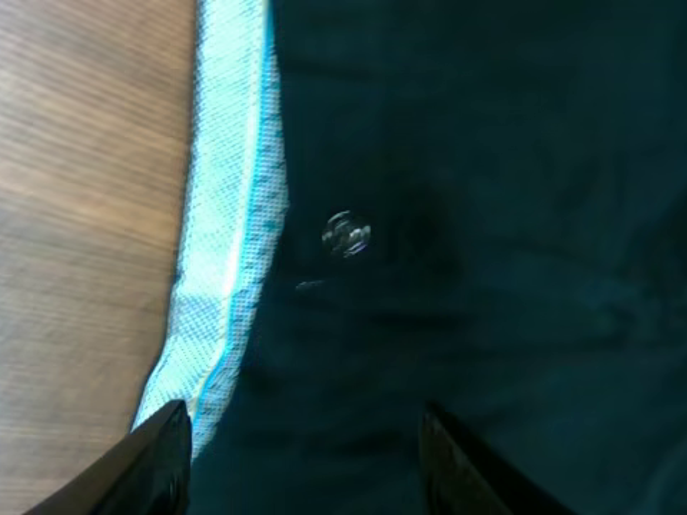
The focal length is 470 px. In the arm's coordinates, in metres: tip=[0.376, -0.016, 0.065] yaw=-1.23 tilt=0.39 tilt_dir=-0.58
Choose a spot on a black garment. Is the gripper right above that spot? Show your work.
Black garment: at (531, 133)
Going straight down, the gripper lands at: (238, 305)
Error right in the picture ≈ 0.124 m
Error up in the picture ≈ 0.063 m
Picture right, in the arm's axes = (cos(yaw), sin(yaw)) = (cos(-1.23), sin(-1.23)) = (0.334, -0.942)
Picture up, in the arm's axes = (-sin(yaw), cos(yaw)) = (0.942, 0.334)
Move = error right · picture right + error up · picture up = 0.124 · (0.334, -0.942) + 0.063 · (0.942, 0.334) = (0.101, -0.096) m
New position = tip + move = (0.376, -0.016) + (0.101, -0.096) = (0.477, -0.112) m
Length of the move = √(0.101² + (-0.096)²) = 0.139 m
Lined up (within 0.02 m)? 0.139 ≥ 0.02, so no
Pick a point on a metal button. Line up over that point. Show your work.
Metal button: at (347, 231)
Going straight down, the gripper lands at: (238, 305)
Error right in the picture ≈ 0.043 m
Error up in the picture ≈ 0.025 m
Picture right, in the arm's axes = (cos(yaw), sin(yaw)) = (cos(-1.23), sin(-1.23)) = (0.334, -0.942)
Picture up, in the arm's axes = (-sin(yaw), cos(yaw)) = (0.942, 0.334)
Move = error right · picture right + error up · picture up = 0.043 · (0.334, -0.942) + 0.025 · (0.942, 0.334) = (0.038, -0.032) m
New position = tip + move = (0.376, -0.016) + (0.038, -0.032) = (0.414, -0.048) m
Length of the move = √(0.038² + (-0.032)²) = 0.050 m
Lined up to begin with (within 0.02 m)? 0.050 ≥ 0.02, so no
